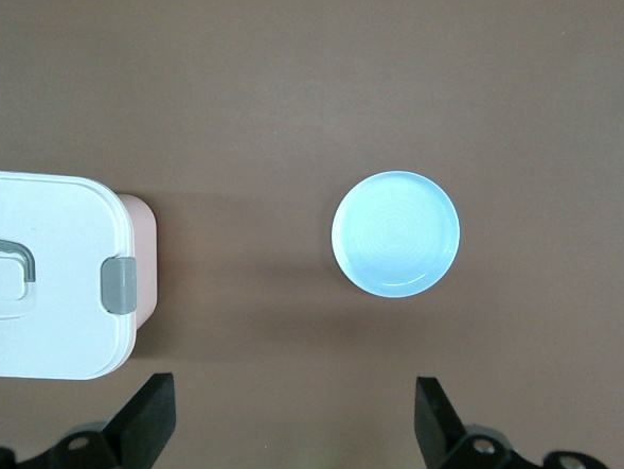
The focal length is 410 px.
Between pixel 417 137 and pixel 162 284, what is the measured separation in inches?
17.32

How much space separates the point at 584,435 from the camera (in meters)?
0.637

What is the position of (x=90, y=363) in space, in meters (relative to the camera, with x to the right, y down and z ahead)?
(-0.259, 0.151, 0.483)

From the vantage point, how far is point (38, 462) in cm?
10.7

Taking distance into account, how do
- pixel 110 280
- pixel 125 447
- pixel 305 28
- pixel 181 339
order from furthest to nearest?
pixel 181 339, pixel 305 28, pixel 110 280, pixel 125 447

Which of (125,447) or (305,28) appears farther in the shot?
(305,28)

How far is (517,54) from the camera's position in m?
0.567

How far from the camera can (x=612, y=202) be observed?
588mm

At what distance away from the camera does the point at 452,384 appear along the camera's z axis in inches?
24.98

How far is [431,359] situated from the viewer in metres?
0.630

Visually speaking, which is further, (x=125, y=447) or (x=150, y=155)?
(x=150, y=155)

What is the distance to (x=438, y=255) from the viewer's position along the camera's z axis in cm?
59.8

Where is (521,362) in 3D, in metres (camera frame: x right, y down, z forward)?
(0.328, 0.200, 0.625)

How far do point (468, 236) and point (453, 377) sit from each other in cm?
22.4

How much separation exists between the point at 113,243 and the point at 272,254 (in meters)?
0.225

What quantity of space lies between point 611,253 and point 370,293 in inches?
14.53

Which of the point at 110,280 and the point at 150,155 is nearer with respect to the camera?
the point at 110,280

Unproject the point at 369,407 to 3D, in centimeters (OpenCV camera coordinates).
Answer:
(9.1, 27.5, 64.5)

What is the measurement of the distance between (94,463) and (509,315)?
24.80 inches

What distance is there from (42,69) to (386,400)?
70.9cm

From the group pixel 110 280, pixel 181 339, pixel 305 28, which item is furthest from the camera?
pixel 181 339

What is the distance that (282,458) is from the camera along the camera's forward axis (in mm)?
663

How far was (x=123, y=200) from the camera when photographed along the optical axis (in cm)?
52.6
